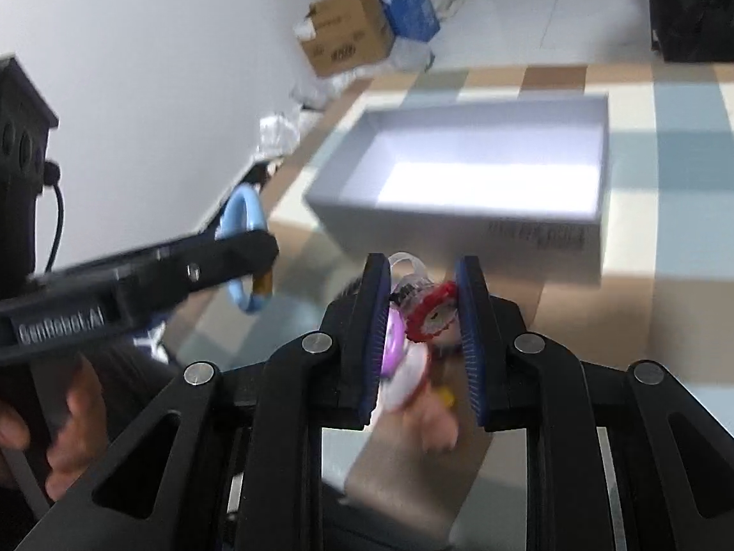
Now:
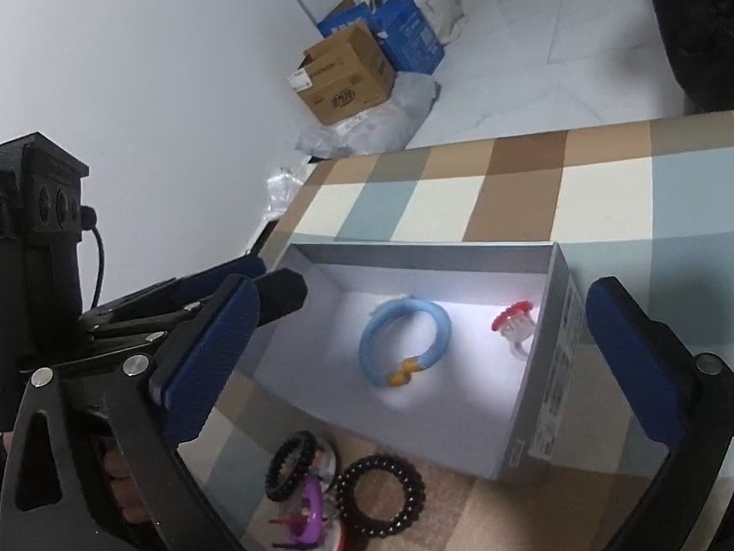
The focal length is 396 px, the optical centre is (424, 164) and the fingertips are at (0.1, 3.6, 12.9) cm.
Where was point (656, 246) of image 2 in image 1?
[659, 137]
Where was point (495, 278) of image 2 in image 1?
[553, 131]
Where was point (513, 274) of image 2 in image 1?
[569, 128]
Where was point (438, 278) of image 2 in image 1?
[502, 135]
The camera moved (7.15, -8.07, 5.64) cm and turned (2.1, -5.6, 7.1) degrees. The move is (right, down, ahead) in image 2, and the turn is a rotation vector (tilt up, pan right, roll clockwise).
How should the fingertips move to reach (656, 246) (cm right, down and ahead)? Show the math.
Same point in image 1: (659, 137)
Lens distortion: too large to triangulate
Depth ≈ 18.6 cm
Right of the camera ≈ 12.7 cm
Down from the camera ≈ 4.5 cm
Offset = (right, down, depth) - fingertips = (12.7, 4.5, 18.6) - (0.1, 3.6, 12.9) = (12.6, 0.9, 5.7) cm
Between the fingers? no
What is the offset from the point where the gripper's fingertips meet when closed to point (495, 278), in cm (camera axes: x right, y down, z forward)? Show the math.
Same point in image 1: (553, 131)
Lens distortion: small
With the camera's turn undone = (553, 131) rotated by (-2.1, 5.6, -7.1) degrees = (592, 126)
Disparity in y = 126 - 278 = -152 px
Pixels from centre = 126 - 164 = -38 px
Depth = (focal length × move down - pixels from centre × move ahead) / disparity = (396 × (-8.07) - (-38) × 5.64) / (-152) = (-3195.72 - (-214.32)) / (-152) = -2981.4 / (-152) = 19.6 cm
Right of the camera ≈ 3.7 cm
Down from the camera ≈ 5.9 cm
Offset = (right, down, depth) - fingertips = (3.7, 5.9, 19.6) - (0.1, 3.6, 12.9) = (3.6, 2.3, 6.7) cm
Between the fingers? no
